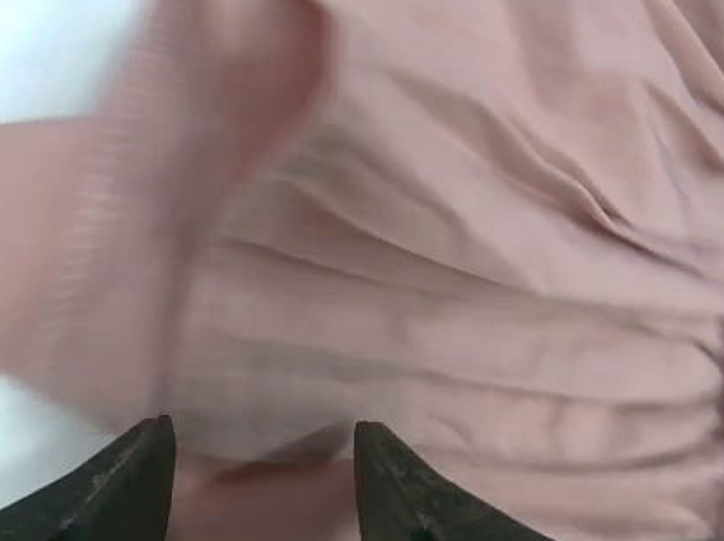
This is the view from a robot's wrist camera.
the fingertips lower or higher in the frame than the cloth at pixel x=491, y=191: Lower
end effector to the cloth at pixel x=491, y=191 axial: 6.8 centimeters
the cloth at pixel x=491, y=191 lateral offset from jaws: Right 6.0 centimeters
